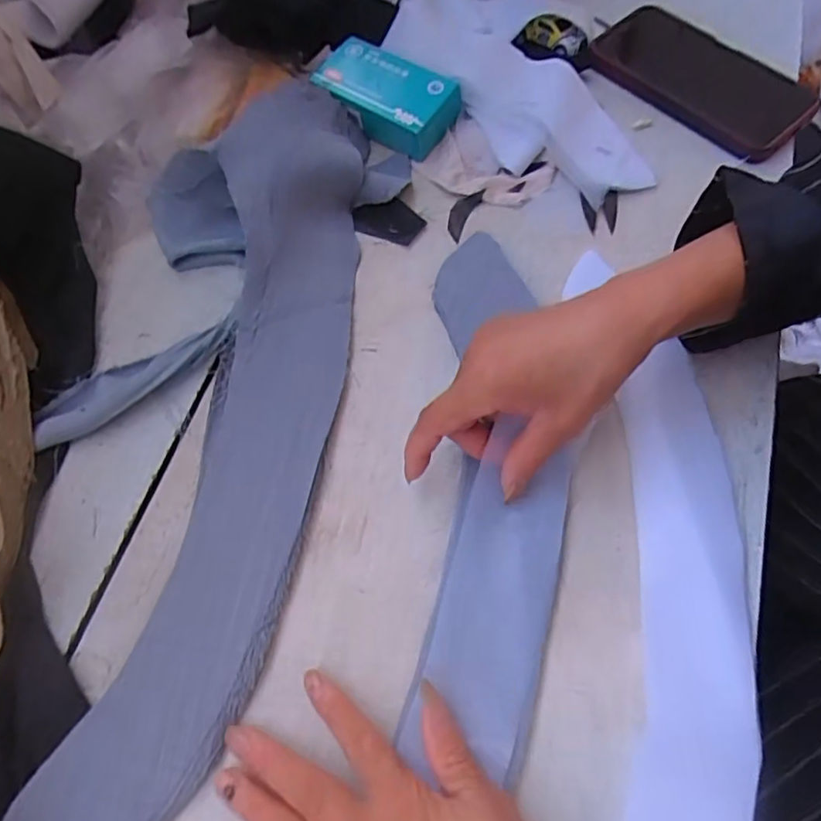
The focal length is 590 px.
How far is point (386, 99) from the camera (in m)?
0.430
